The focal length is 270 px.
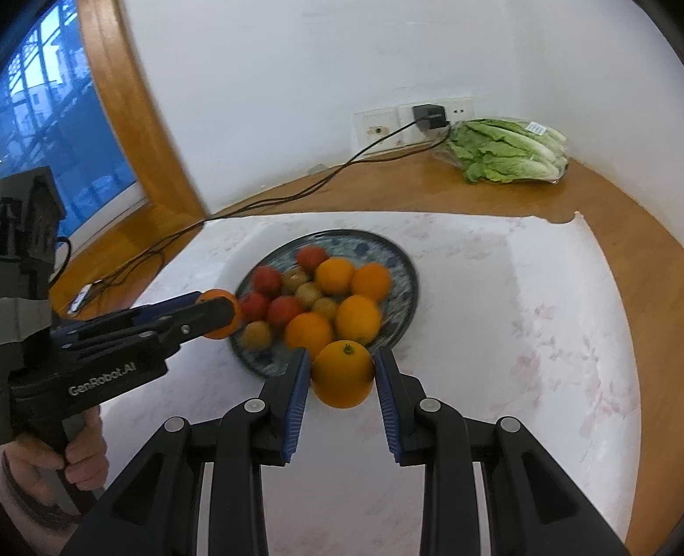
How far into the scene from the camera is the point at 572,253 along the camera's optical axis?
20.4 centimetres

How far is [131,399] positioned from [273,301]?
0.212 m

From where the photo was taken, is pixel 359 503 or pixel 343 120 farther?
pixel 343 120

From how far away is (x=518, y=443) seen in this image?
2.10 inches

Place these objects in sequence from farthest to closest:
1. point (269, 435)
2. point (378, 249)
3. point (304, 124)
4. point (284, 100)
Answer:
point (304, 124)
point (284, 100)
point (378, 249)
point (269, 435)

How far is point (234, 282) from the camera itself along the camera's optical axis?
0.998ft

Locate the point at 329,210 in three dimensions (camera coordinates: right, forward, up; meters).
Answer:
(-0.018, 0.382, 0.097)

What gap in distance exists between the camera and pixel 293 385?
88mm

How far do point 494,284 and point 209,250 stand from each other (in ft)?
1.254

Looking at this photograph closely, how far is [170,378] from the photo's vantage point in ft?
0.727

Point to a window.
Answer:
[50,121]

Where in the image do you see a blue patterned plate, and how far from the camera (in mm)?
(400,263), 240 mm

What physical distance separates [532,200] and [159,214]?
654 mm

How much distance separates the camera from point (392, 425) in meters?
0.076

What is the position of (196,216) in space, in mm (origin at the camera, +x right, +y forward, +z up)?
(-296, 483, 126)

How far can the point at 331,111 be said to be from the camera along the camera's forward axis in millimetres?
431

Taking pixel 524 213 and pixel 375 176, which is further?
pixel 375 176

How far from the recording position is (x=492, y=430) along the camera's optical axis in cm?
6.6

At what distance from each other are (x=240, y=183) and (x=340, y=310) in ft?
1.328
